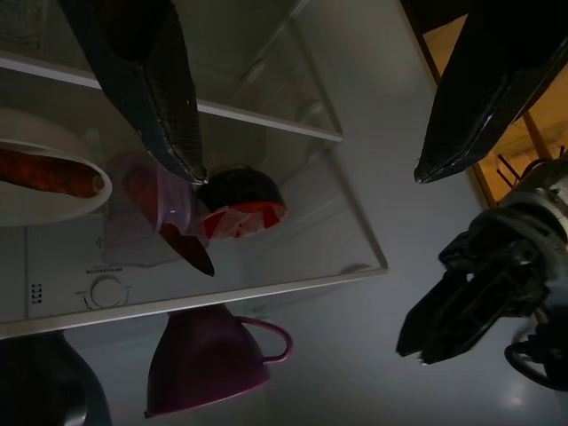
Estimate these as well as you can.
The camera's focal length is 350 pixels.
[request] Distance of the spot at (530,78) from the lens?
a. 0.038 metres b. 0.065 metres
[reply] b
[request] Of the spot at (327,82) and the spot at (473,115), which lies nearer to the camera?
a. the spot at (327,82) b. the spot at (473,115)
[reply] b
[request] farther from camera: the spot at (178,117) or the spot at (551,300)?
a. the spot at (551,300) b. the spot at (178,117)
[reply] a
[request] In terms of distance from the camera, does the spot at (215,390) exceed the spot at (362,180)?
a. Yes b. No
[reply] b
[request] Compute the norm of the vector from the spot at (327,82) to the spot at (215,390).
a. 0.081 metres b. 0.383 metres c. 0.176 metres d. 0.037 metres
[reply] b
